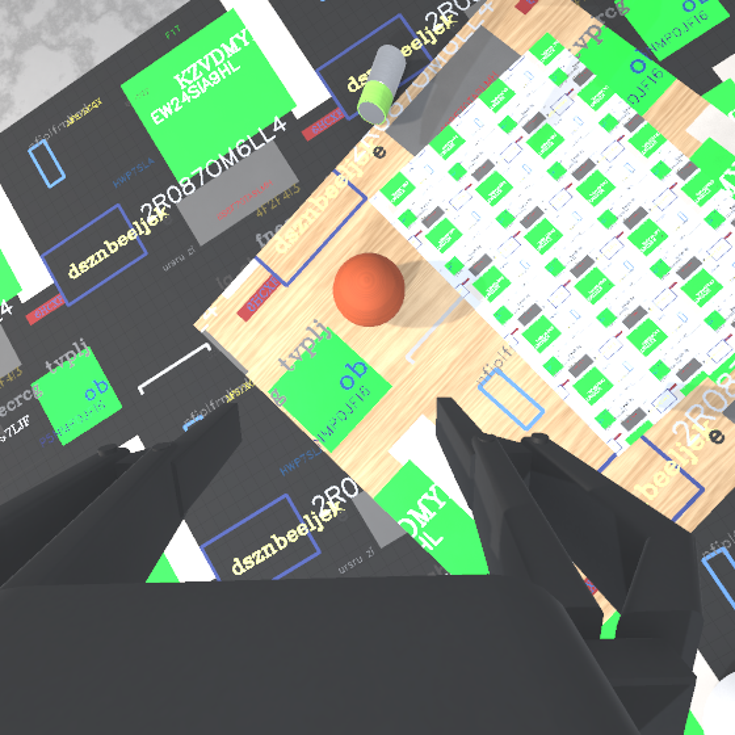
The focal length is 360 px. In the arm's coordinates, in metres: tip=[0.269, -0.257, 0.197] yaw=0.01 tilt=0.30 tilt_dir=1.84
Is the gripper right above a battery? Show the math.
Battery: at (381, 84)
Going straight down, the gripper lands at: (368, 402)
Offset right in the picture: about 0.019 m
Offset up in the picture: about 0.259 m
Picture right, in the arm's axes = (cos(yaw), sin(yaw)) = (cos(0.01), sin(0.01)) = (1.000, 0.010)
Picture up, in the arm's axes = (-sin(yaw), cos(yaw)) = (-0.010, 1.000)
Move = offset right * picture right + offset up * picture up = 0.019 * (1.000, 0.010) + 0.259 * (-0.010, 1.000) = (0.016, 0.259) m
Goal = tip + move = (0.269, -0.257) + (0.016, 0.259) = (0.285, 0.002) m
Length of the move = sqrt(0.016^2 + 0.259^2) = 0.259 m
Lined up (within 0.02 m)? 0.259 >= 0.02, so no
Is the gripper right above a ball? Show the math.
Ball: at (369, 289)
Going straight down, the gripper lands at: (368, 402)
Offset right in the picture: about 0.007 m
Offset up in the picture: about 0.082 m
Picture right, in the arm's axes = (cos(yaw), sin(yaw)) = (cos(0.01), sin(0.01)) = (1.000, 0.010)
Picture up, in the arm's axes = (-sin(yaw), cos(yaw)) = (-0.010, 1.000)
Move = offset right * picture right + offset up * picture up = 0.007 * (1.000, 0.010) + 0.082 * (-0.010, 1.000) = (0.006, 0.082) m
Goal = tip + move = (0.269, -0.257) + (0.006, 0.082) = (0.275, -0.175) m
Length of the move = sqrt(0.006^2 + 0.082^2) = 0.082 m
Lined up (within 0.02 m)? 0.082 >= 0.02, so no
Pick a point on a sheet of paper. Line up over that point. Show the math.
Sheet of paper: at (578, 240)
Going straight down, the gripper lands at: (368, 402)
Offset right in the picture: about 0.178 m
Offset up in the picture: about 0.129 m
Picture right, in the arm's axes = (cos(yaw), sin(yaw)) = (cos(0.01), sin(0.01)) = (1.000, 0.010)
Picture up, in the arm's axes = (-sin(yaw), cos(yaw)) = (-0.010, 1.000)
Move = offset right * picture right + offset up * picture up = 0.178 * (1.000, 0.010) + 0.129 * (-0.010, 1.000) = (0.177, 0.131) m
Goal = tip + move = (0.269, -0.257) + (0.177, 0.131) = (0.446, -0.126) m
Length of the move = sqrt(0.177^2 + 0.131^2) = 0.220 m
Lined up before the move (within 0.02 m)? 0.220 >= 0.02, so no
